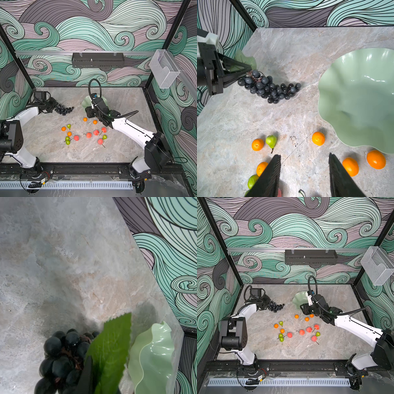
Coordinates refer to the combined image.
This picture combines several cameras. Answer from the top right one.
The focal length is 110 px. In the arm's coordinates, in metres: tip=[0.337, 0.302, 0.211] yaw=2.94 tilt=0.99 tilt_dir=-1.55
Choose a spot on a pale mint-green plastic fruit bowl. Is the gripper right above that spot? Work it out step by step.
Pale mint-green plastic fruit bowl: pixel (380, 102)
Where the gripper would land: (329, 159)
Error right in the picture ≈ 0.139 m
Error up in the picture ≈ 0.118 m
Picture right, in the arm's axes = (cos(yaw), sin(yaw)) = (cos(2.94), sin(2.94)) = (-0.980, 0.200)
Picture up, in the arm's axes = (-sin(yaw), cos(yaw)) = (-0.200, -0.980)
Move = error right · picture right + error up · picture up = 0.139 · (-0.980, 0.200) + 0.118 · (-0.200, -0.980) = (-0.160, -0.088) m
Goal = tip + move = (0.337, 0.302) + (-0.160, -0.088) = (0.177, 0.214) m
Length of the move = √((-0.160)² + (-0.088)²) = 0.183 m
Lined up (within 0.02 m)? 0.183 ≥ 0.02, so no
